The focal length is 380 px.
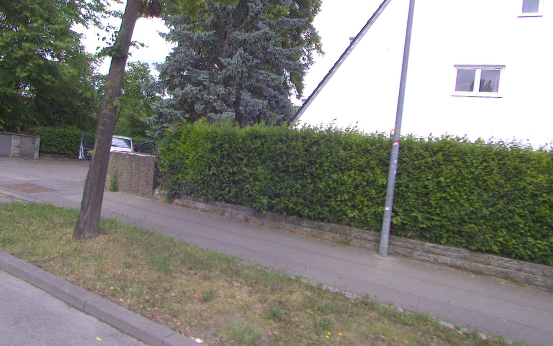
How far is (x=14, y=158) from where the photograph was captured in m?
17.6

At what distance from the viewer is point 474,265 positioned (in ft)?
20.6

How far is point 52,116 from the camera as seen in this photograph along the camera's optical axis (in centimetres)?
2015

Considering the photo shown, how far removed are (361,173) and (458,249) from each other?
2.04 metres

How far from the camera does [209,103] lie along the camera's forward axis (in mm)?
16483

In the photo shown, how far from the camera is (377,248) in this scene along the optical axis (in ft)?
23.1

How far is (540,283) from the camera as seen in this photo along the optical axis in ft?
19.2

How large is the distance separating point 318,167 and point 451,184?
95.1 inches

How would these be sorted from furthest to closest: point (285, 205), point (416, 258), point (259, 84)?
point (259, 84), point (285, 205), point (416, 258)

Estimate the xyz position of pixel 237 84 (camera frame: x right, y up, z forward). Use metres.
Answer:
(-1.78, 3.89, 17.22)

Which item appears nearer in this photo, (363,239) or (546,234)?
(546,234)

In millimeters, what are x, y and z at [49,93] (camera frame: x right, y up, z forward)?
(-12297, 4143, 19995)

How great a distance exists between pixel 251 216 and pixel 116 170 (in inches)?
184

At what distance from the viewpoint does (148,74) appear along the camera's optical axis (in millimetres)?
26896

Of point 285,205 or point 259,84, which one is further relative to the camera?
point 259,84

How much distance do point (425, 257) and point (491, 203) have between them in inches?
53.7

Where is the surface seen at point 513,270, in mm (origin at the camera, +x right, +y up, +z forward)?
(3660, -1456, 6021)

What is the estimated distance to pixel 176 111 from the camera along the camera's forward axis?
16.8 meters

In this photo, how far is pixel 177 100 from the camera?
16277 millimetres

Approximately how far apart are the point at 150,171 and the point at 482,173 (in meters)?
7.65

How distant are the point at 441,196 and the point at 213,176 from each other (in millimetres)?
4907

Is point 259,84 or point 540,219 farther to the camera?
point 259,84

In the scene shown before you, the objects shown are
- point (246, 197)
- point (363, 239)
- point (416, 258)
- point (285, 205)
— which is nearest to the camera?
point (416, 258)
